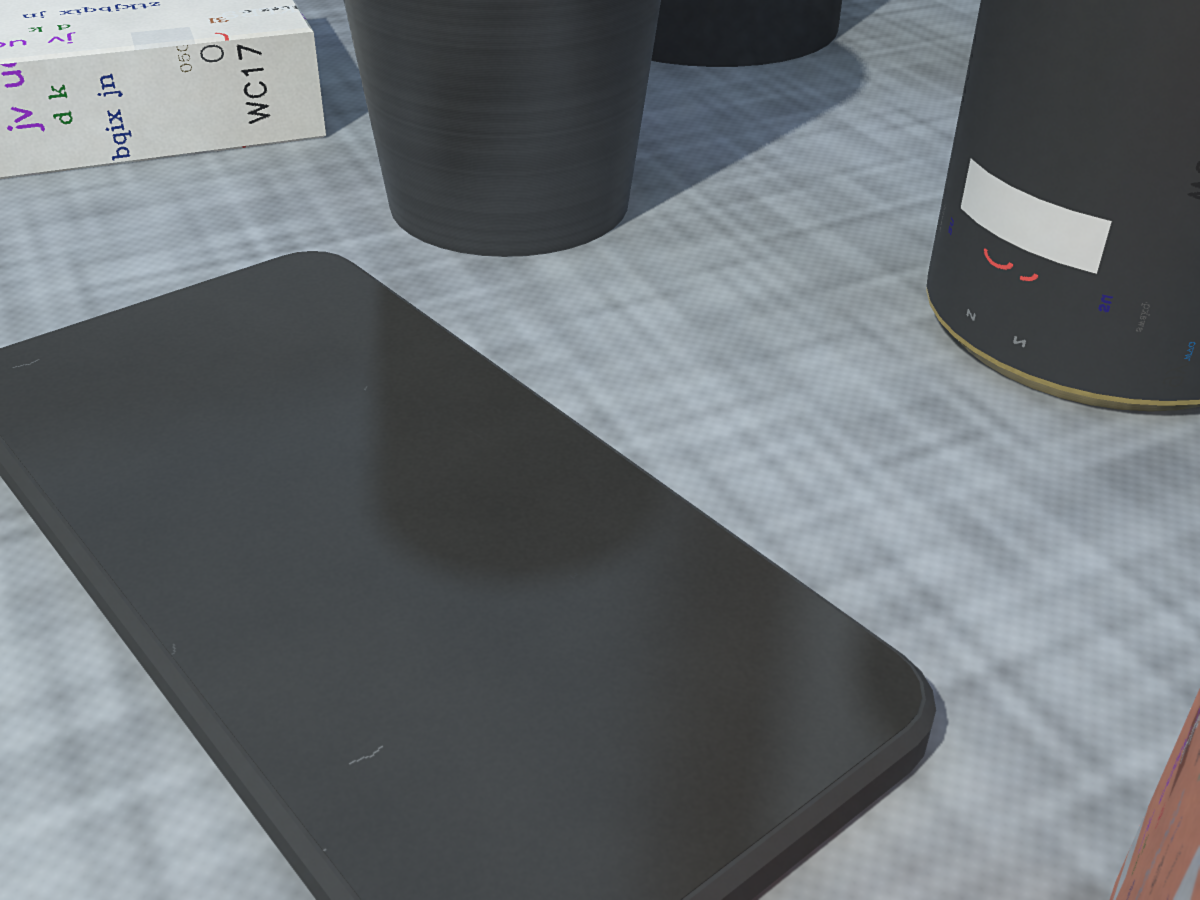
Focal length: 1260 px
closest between the point at <1162, 329> and the point at <421, 750> = point at <421, 750>
the point at <775, 28> z distance from camera (millimeters) = 351
camera range to the point at <578, 56> (millimeters) = 236
the point at <164, 411> depth estimate (millimeters) = 201
